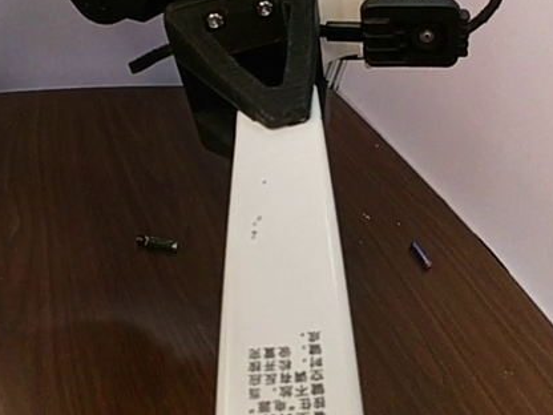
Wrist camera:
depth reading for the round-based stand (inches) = No round-based stand visible
